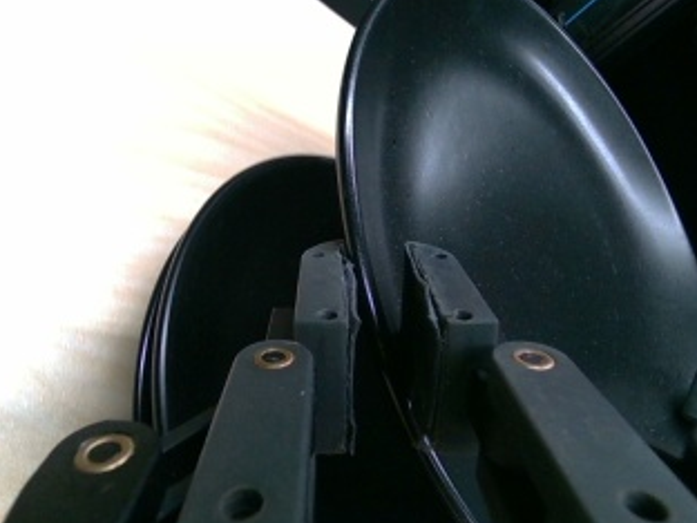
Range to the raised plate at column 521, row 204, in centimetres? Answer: 20
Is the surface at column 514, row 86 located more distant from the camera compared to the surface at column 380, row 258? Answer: Yes
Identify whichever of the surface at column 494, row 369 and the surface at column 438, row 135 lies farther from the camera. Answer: surface at column 438, row 135
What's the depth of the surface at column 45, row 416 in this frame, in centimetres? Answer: 12
